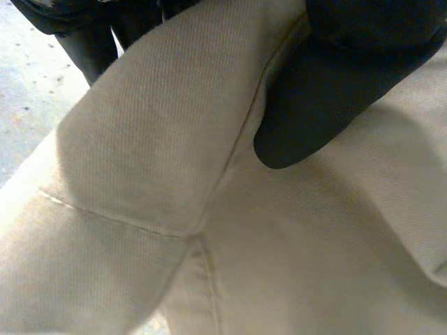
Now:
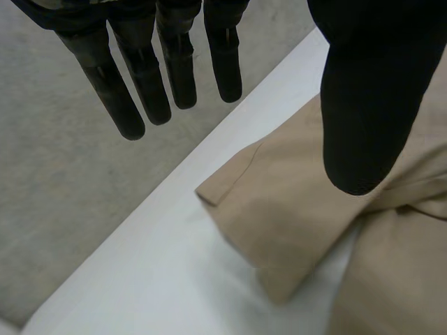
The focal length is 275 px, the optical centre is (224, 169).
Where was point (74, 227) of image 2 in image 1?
out of view
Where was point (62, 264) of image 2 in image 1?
out of view
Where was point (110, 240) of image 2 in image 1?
out of view
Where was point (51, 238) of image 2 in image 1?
out of view
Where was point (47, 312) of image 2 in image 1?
out of view
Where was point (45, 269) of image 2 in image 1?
out of view
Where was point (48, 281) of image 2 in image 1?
out of view
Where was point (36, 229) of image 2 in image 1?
out of view
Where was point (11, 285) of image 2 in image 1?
out of view
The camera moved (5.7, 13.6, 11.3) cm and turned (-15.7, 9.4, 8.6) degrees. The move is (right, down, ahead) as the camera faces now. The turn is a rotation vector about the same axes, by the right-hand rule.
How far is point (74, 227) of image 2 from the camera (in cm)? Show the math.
In image 1: out of view, so can't triangulate
Depth ≈ 58.3 cm
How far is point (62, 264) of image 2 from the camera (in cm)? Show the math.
In image 1: out of view, so can't triangulate
Depth ≈ 57.9 cm
